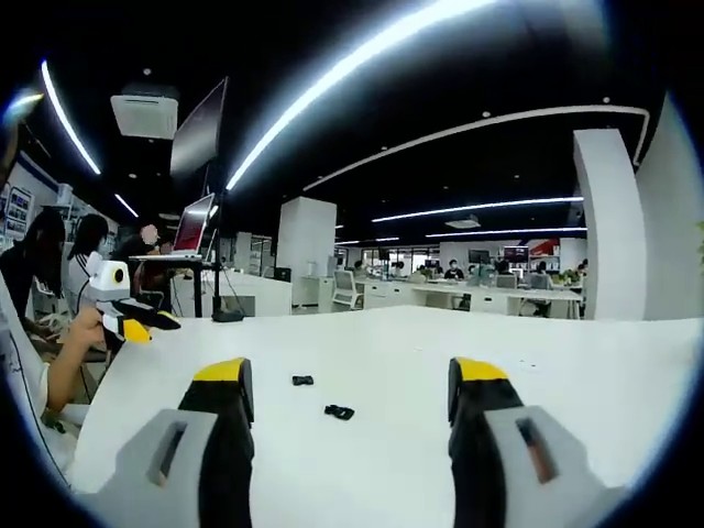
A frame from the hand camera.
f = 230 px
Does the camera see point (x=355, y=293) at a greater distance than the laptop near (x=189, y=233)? Yes.
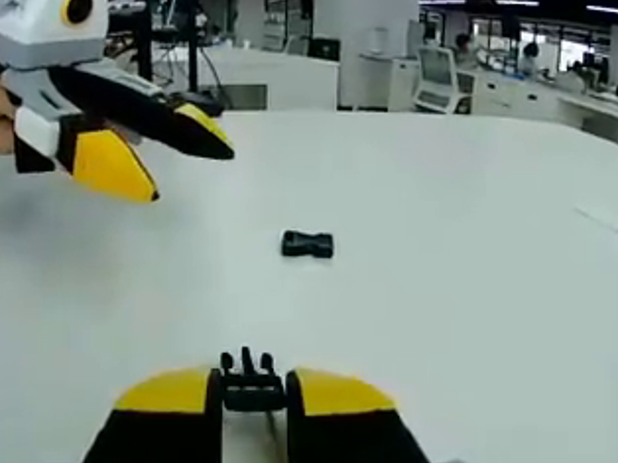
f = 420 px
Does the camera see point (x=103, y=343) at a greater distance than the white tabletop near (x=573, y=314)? No.
